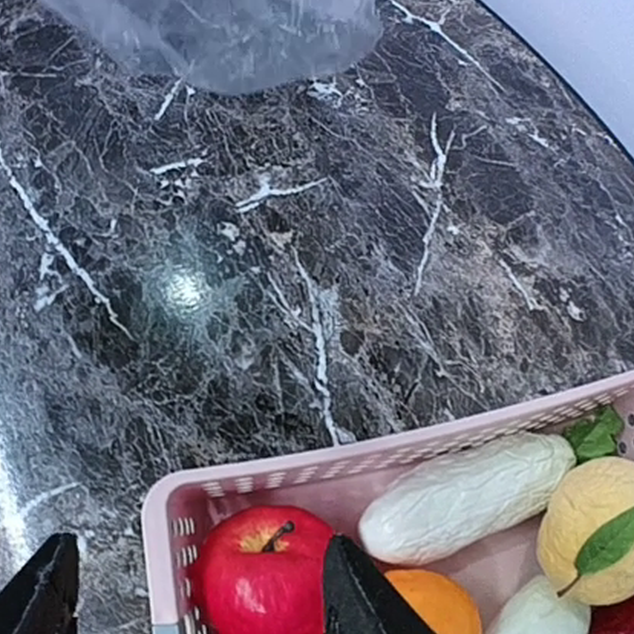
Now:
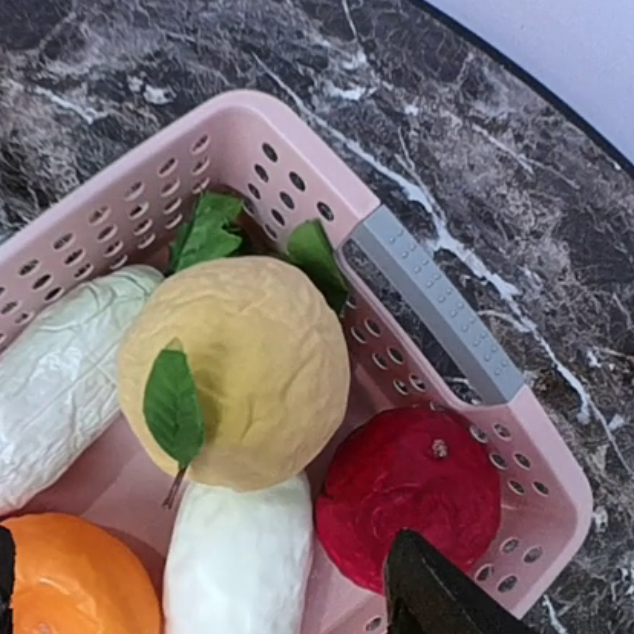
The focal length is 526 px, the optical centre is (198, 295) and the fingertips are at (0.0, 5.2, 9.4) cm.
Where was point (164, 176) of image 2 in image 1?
[598, 398]
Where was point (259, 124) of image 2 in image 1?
out of view
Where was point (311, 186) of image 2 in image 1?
out of view
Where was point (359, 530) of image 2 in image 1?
out of view
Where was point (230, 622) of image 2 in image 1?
out of view
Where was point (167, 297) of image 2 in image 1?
[614, 473]
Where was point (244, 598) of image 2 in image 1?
out of view
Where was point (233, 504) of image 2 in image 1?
[559, 611]
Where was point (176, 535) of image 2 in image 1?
[514, 619]
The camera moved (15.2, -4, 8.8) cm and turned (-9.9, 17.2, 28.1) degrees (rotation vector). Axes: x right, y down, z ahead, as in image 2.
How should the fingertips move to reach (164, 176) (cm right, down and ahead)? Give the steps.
Same point in image 1: (598, 398)
Lens distortion: too large to triangulate
Depth by eye: about 18.4 cm
Right of the camera = (x - centre x) * depth / focal length = (164 - 198) * 18.4 / 526 = -1.2 cm
Down from the camera = (y - centre y) * depth / focal length = (176 - 295) * 18.4 / 526 = -4.2 cm
Offset = (right, down, depth) - fingertips = (-1.2, -4.2, 18.4) - (0.0, 5.2, 9.4) = (-1.2, -9.4, 9.0) cm
Would closing now pinch that exact spot? no
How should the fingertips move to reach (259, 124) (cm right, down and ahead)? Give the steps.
Same point in image 1: out of view, so can't triangulate
Depth by eye: about 17.5 cm
Right of the camera: about 2.1 cm
Down from the camera: about -5.9 cm
Offset = (right, down, depth) - fingertips = (2.1, -5.9, 17.5) - (0.0, 5.2, 9.4) = (2.1, -11.1, 8.1) cm
Would closing now pinch that exact spot? no
